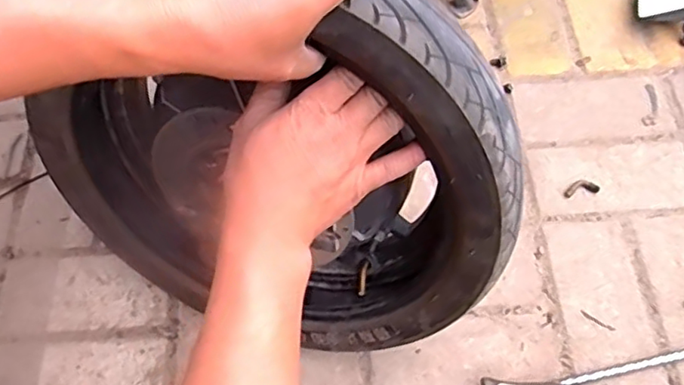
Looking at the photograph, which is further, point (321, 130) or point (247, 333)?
point (321, 130)

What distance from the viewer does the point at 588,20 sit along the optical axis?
818mm

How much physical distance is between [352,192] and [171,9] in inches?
6.44

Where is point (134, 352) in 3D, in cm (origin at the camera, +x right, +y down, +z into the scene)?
(-21.5, 16.6, 62.1)

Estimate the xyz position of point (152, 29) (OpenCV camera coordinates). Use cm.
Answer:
(-8.8, -7.5, 28.3)

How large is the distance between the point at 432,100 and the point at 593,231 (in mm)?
401

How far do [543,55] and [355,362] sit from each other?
46.6 cm

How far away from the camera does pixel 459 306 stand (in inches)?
18.76

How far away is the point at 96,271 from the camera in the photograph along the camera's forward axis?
0.668 meters

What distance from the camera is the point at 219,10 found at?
11.56 inches

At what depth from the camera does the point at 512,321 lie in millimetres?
629

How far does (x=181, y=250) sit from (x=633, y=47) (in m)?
0.621

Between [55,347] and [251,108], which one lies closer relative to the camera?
[251,108]

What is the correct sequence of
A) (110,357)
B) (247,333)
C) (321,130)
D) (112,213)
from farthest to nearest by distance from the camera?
1. (110,357)
2. (112,213)
3. (321,130)
4. (247,333)

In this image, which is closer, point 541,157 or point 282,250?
point 282,250

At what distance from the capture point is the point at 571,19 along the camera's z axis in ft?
2.692

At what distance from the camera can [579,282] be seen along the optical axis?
64.5cm

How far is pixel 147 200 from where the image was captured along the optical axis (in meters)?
0.556

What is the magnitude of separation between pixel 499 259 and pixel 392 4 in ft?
0.636

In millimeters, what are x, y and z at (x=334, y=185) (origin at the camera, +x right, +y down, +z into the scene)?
(-5, -4, 381)

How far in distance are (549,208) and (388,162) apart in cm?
35.4

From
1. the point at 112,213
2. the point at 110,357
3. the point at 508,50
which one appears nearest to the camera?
the point at 112,213

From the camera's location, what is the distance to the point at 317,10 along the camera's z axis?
31.4 cm
